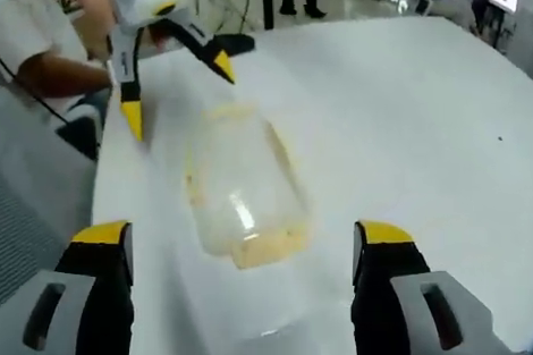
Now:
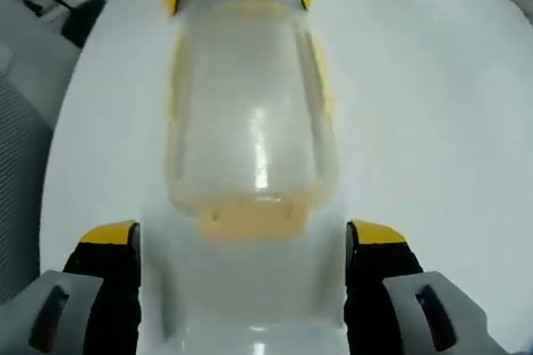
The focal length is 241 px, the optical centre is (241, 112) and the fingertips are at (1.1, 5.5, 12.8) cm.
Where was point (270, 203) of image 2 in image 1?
[277, 233]
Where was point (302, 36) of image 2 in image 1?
[266, 126]
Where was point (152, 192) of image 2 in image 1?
[191, 253]
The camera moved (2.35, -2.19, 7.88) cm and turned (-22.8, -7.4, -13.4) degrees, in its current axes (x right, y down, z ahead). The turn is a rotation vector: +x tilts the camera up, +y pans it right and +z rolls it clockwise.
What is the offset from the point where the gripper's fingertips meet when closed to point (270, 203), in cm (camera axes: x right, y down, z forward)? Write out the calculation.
In image 1: (277, 233)
Lens distortion: too large to triangulate
Depth ≈ 14.3 cm
Right of the camera ≈ 1.8 cm
Down from the camera ≈ 5.7 cm
From the fingertips = (right, down, depth) - fingertips = (1.8, 5.7, 14.3) - (1.1, 5.5, 12.8) = (0.7, 0.2, 1.5) cm
Is that point where the fingertips would close? no
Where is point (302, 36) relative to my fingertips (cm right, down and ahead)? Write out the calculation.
In image 1: (266, 126)
Lens distortion: small
Corrected for the turn = (266, 126) rotated by (22.8, 7.4, 13.4) degrees = (308, 37)
Disparity in x = 308 - 302 = 6 px, too small to triangulate
Depth ≈ 20.9 cm
Right of the camera ≈ 5.6 cm
Down from the camera ≈ -6.9 cm
From the fingertips = (right, down, depth) - fingertips = (5.6, -6.9, 20.9) - (1.1, 5.5, 12.8) = (4.5, -12.4, 8.1) cm
Is that point where the fingertips would close? no
